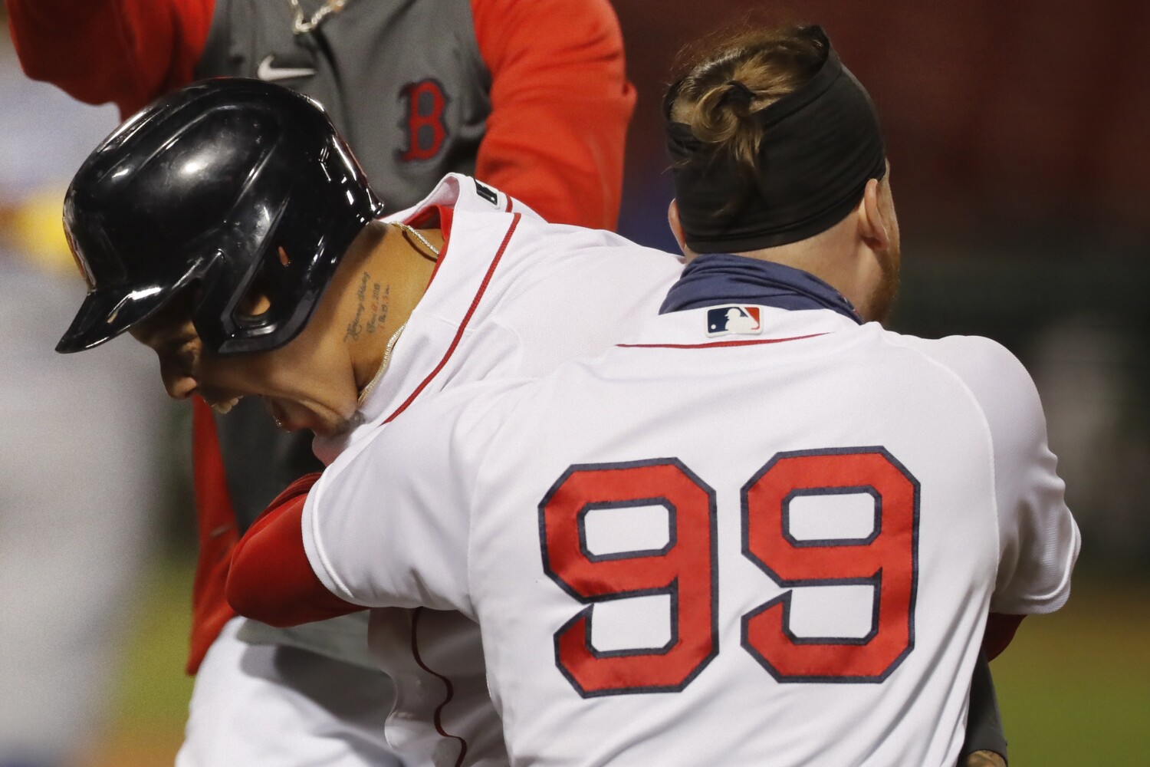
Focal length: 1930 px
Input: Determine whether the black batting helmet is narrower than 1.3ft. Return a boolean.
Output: True
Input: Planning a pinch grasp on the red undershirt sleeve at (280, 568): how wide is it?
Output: 0.4ft
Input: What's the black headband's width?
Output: 0.5ft
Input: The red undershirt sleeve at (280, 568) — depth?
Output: 5.3ft
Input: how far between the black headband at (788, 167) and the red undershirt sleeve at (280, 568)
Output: 1.8ft
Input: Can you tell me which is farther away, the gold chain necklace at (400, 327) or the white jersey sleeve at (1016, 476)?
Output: The gold chain necklace
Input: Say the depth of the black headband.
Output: 5.1ft
